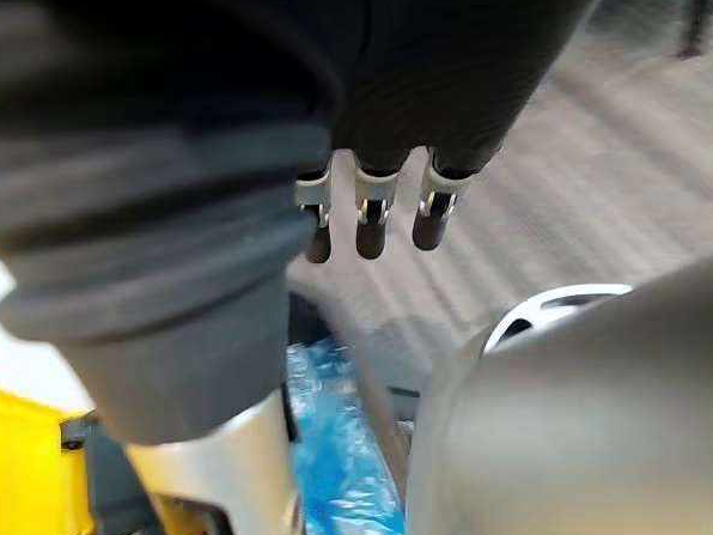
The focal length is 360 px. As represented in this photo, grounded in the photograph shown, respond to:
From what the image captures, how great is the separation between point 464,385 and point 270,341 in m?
0.073

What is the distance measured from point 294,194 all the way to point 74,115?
0.102ft

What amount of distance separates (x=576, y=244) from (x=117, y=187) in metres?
0.595

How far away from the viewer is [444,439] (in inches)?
4.39

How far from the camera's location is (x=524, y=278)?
546 millimetres

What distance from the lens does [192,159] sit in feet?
0.147

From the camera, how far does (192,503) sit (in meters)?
0.061

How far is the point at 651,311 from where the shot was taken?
0.209 feet

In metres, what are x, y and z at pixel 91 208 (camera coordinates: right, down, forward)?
(-0.031, -0.007, 0.042)

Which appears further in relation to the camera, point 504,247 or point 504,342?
point 504,247

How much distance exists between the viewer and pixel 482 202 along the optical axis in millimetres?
614

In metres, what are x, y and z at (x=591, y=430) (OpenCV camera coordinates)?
(0.044, 0.030, 0.068)

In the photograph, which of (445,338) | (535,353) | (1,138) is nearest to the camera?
(1,138)

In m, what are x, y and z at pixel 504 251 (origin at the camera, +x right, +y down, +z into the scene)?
(0.229, -0.023, 0.573)

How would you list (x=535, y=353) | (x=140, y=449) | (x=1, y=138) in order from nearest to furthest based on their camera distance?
(x=1, y=138), (x=140, y=449), (x=535, y=353)

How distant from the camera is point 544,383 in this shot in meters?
0.080

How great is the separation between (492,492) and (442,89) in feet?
0.285

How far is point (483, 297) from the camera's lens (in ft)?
1.853

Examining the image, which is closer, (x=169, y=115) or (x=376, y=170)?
(x=169, y=115)

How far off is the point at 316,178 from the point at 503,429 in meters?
0.086

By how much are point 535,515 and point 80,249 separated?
0.295ft

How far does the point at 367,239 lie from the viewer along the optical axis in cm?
16.6

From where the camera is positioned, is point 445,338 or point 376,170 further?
point 445,338
